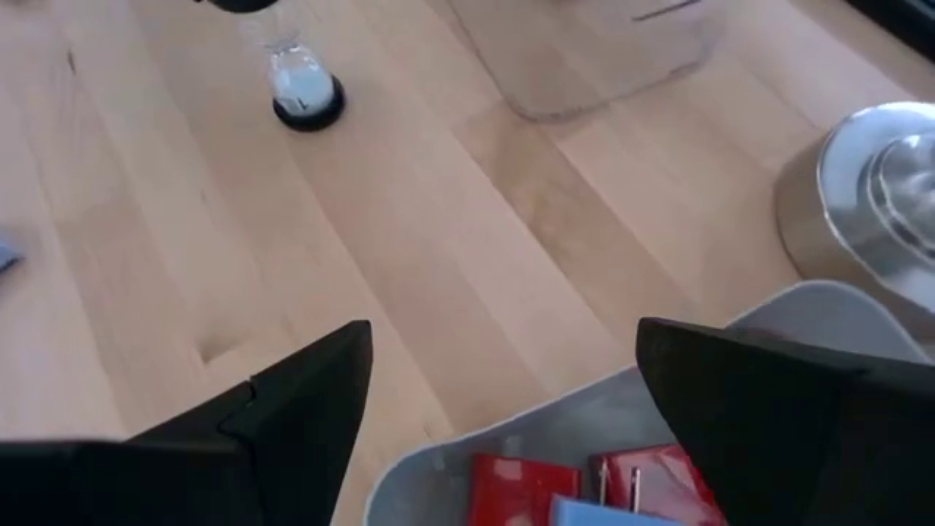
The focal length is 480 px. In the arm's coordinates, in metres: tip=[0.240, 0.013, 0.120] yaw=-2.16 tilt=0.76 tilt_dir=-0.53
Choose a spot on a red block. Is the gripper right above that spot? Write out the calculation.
Red block: pixel (514, 484)
Spot straight below the gripper: (502, 405)
Offset right in the picture ≈ 0.004 m
Offset up in the picture ≈ -0.035 m
Picture right, in the arm's axes = (cos(yaw), sin(yaw)) = (cos(-2.16), sin(-2.16)) = (-0.556, -0.831)
Picture up, in the arm's axes = (-sin(yaw), cos(yaw)) = (0.831, -0.556)
Move = offset right × picture right + offset up × picture up = 0.004 × (-0.556, -0.831) + (-0.035) × (0.831, -0.556) = (-0.031, 0.016) m
Target = tip + move = (0.240, 0.013) + (-0.031, 0.016) = (0.209, 0.029) m
Distance to move = √((-0.031)² + 0.016²) = 0.035 m
Lined up (within 0.02 m)? 0.035 ≥ 0.02, so no
